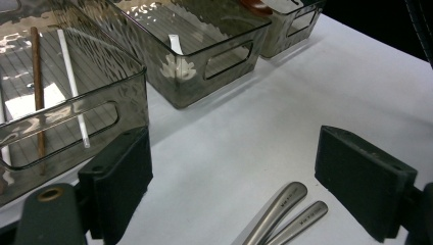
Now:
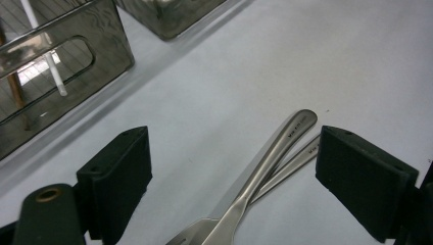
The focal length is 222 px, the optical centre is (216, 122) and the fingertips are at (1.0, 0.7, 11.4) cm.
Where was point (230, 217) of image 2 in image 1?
out of view
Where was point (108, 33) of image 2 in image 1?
[133, 100]
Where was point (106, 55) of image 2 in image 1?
[127, 117]
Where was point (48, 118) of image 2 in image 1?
[63, 166]
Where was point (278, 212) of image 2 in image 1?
out of view
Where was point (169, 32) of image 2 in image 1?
[182, 102]
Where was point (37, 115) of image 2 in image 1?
[54, 163]
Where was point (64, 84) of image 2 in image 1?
[89, 138]
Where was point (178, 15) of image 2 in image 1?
[192, 90]
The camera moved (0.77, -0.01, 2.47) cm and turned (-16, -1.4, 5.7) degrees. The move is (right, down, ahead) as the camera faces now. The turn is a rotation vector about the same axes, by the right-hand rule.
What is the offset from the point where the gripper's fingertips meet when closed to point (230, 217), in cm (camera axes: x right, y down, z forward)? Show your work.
Same point in image 1: out of view, so can't triangulate
Depth by eye ≈ 16.6 cm
Right of the camera = (x - centre x) · depth / focal length = (230 - 216) · 16.6 / 222 = 1.0 cm
Down from the camera = (y - centre y) · depth / focal length = (217 - 122) · 16.6 / 222 = 7.1 cm
From the fingertips = (right, down, depth) - fingertips = (1.0, 7.1, 16.6) - (1.0, 0.7, 11.4) = (0.0, 6.4, 5.2) cm
Would closing now pinch that exact spot? no
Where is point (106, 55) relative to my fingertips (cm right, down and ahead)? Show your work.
Same point in image 1: (127, 117)
Lens distortion: small
Corrected for the turn = (127, 117) rotated by (16, 1.4, -5.7) degrees = (127, 63)
Parallax in x = 127 - 106 = 21 px
Pixels from centre = 127 - 216 = -89 px
Depth = (focal length · move right - pixels from centre · move ahead) / parallax = (222 · 0.77 - (-89) · 2.47) / 21 = (170.94 - (-219.83)) / 21 = 390.77 / 21 = 18.6 cm
Right of the camera = (x - centre x) · depth / focal length = (106 - 216) · 18.6 / 222 = -9.2 cm
Down from the camera = (y - centre y) · depth / focal length = (55 - 122) · 18.6 / 222 = -5.6 cm
From the fingertips = (right, down, depth) - fingertips = (-9.2, -5.6, 18.6) - (1.0, 0.7, 11.4) = (-10.2, -6.3, 7.2) cm
Would closing now pinch that exact spot? no
